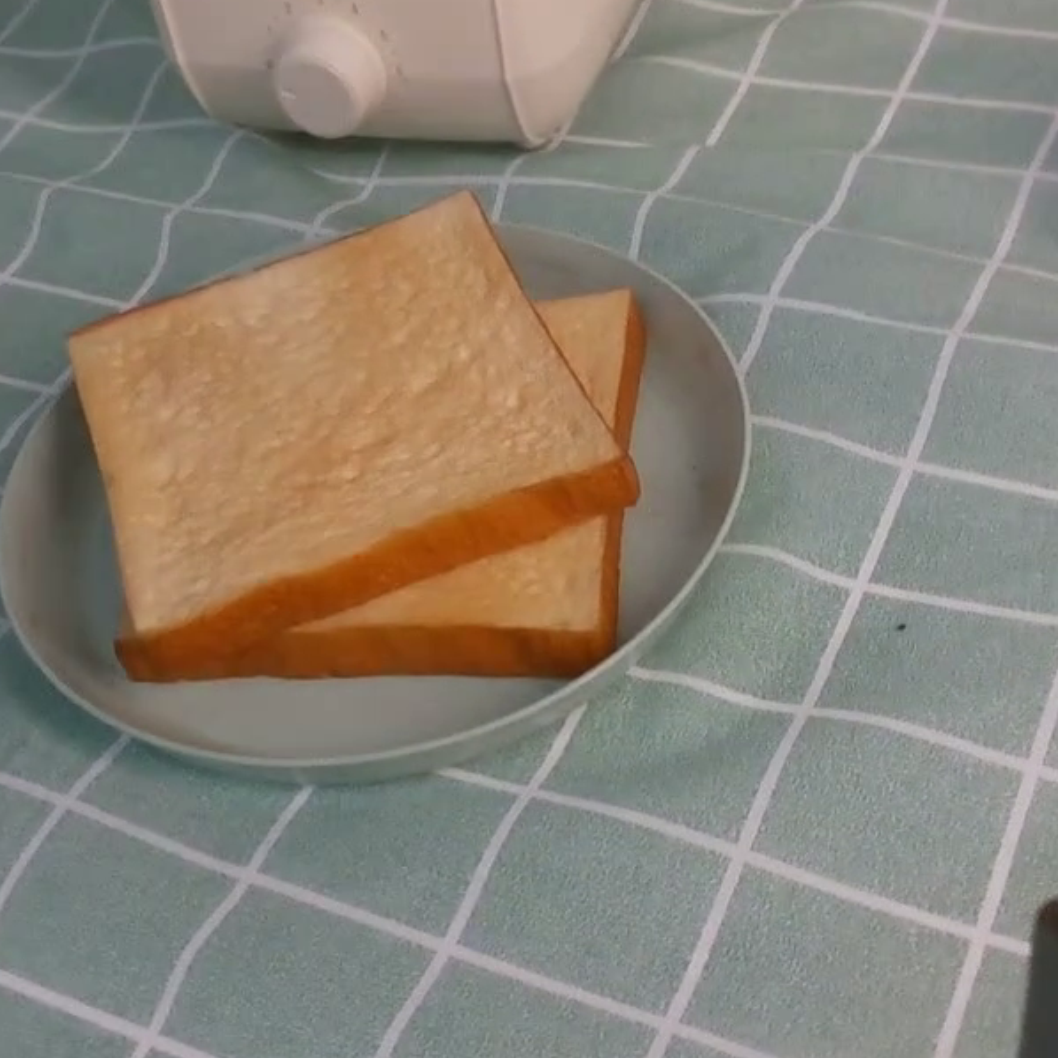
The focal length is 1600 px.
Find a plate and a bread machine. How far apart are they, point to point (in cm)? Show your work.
Plate: pixel (367, 727), depth: about 36.0 cm
Bread machine: pixel (431, 50), depth: about 45.8 cm
Offset across the image: about 18.7 cm
Depth offset = 45.8 - 36.0 = 9.8 cm
Total distance = sqrt(offset across the image^2 + depth offset^2) = sqrt(18.7^2 + 9.8^2) = 21.1 cm
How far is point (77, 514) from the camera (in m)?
0.412
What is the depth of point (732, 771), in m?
0.336
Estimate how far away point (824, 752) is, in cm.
33.5
